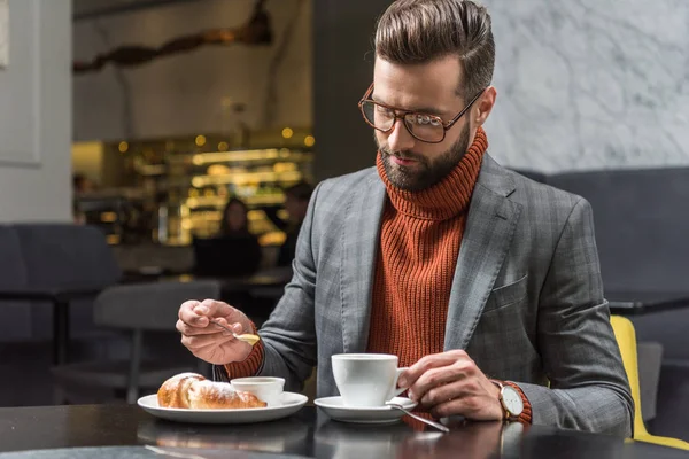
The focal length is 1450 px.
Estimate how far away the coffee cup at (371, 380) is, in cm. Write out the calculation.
Opposite edges: (332, 370), (403, 370)
Physical size ≈ 8.5 cm
Apparent size = 403 − 332 = 71 px
Distance = focal length × physical size ÷ apparent size = 1450 × 8.5 ÷ 71 = 173.6 cm
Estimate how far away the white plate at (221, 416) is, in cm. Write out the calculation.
Opposite edges: (139, 406), (307, 402)
Physical size ≈ 19.9 cm
Apparent size = √((307 − 139)² + (406 − 402)²) = 168 px
Distance = focal length × physical size ÷ apparent size = 1450 × 19.9 ÷ 168 = 171.8 cm
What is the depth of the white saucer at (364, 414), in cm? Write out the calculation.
Opposite edges: (314, 403), (416, 404)
Physical size ≈ 12.1 cm
Apparent size = √((416 − 314)² + (404 − 403)²) = 102 px
Distance = focal length × physical size ÷ apparent size = 1450 × 12.1 ÷ 102 = 172.0 cm
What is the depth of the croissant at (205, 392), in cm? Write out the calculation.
Opposite edges: (158, 403), (266, 403)
Physical size ≈ 13.1 cm
Apparent size = 266 − 158 = 108 px
Distance = focal length × physical size ÷ apparent size = 1450 × 13.1 ÷ 108 = 175.9 cm
